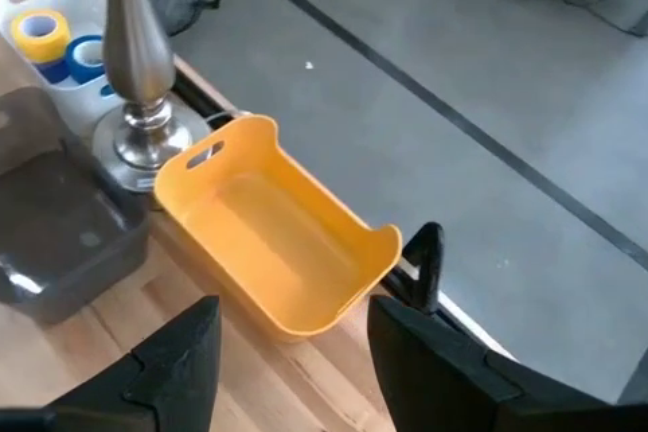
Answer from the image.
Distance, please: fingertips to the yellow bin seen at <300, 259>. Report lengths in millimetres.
338
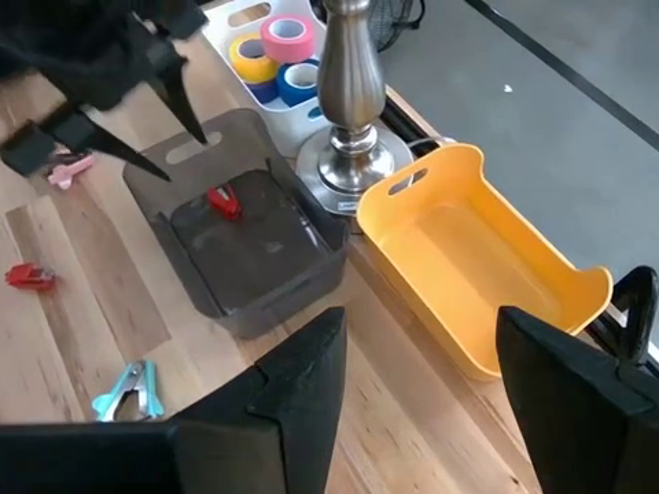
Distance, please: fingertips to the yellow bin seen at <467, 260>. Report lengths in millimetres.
351
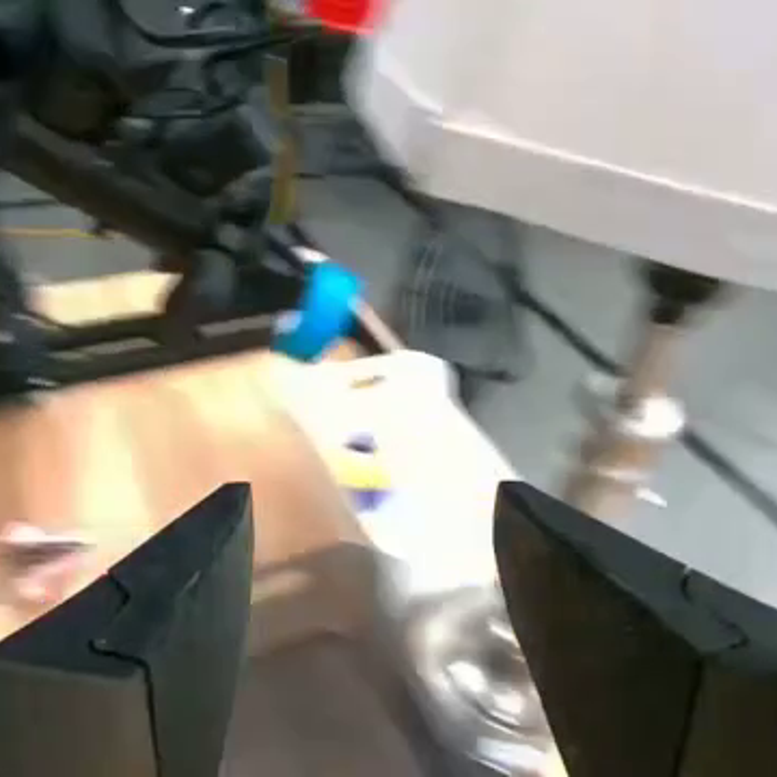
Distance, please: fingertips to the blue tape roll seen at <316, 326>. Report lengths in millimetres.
333
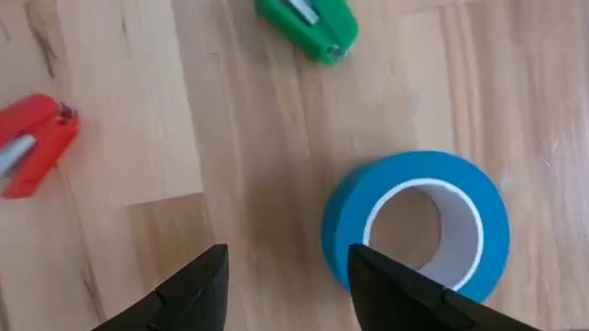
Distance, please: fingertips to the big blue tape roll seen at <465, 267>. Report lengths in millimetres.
65
